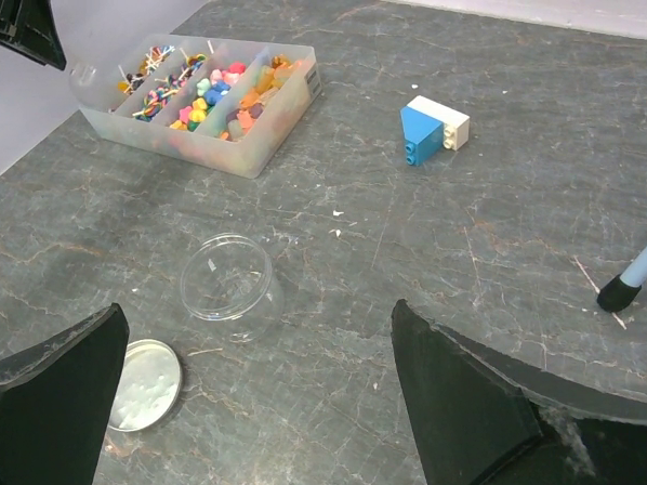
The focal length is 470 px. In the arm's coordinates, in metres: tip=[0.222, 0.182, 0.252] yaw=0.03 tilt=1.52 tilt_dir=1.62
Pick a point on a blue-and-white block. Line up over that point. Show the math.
Blue-and-white block: pixel (422, 129)
Going straight down, the gripper lands at: (354, 474)
Gap right in the picture: about 0.107 m
Gap up in the picture: about 0.306 m
Picture right, in the arm's axes = (cos(yaw), sin(yaw)) = (cos(0.03), sin(0.03)) = (1.000, 0.030)
Picture up, in the arm's axes = (-sin(yaw), cos(yaw)) = (-0.030, 1.000)
Move = gap right * picture right + gap up * picture up = 0.107 * (1.000, 0.030) + 0.306 * (-0.030, 1.000) = (0.098, 0.309) m
Target = tip + move = (0.222, 0.182) + (0.098, 0.309) = (0.320, 0.491) m
Length of the move = sqrt(0.098^2 + 0.309^2) = 0.324 m
Lined up before moving (within 0.02 m)? 0.324 >= 0.02, so no
